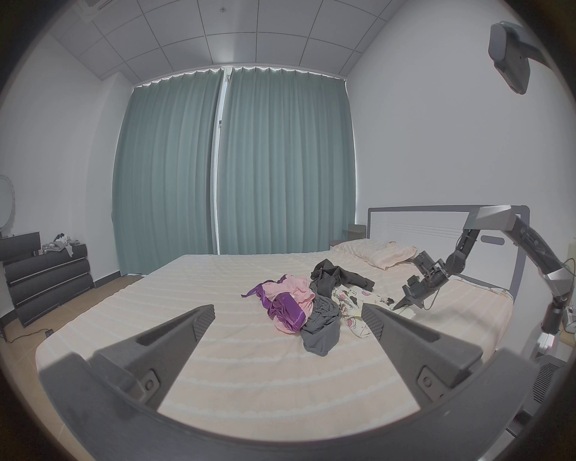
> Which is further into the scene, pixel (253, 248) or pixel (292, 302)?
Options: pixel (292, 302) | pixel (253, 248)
pixel (253, 248)
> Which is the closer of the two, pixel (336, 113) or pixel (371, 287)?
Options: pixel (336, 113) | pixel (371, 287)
pixel (371, 287)
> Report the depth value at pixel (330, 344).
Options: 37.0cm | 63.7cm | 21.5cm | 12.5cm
37.0cm
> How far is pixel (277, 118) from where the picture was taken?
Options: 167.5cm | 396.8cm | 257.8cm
167.5cm
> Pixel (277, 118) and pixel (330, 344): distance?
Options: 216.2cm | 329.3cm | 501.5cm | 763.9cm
216.2cm
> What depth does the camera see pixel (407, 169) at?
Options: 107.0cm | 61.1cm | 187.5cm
107.0cm
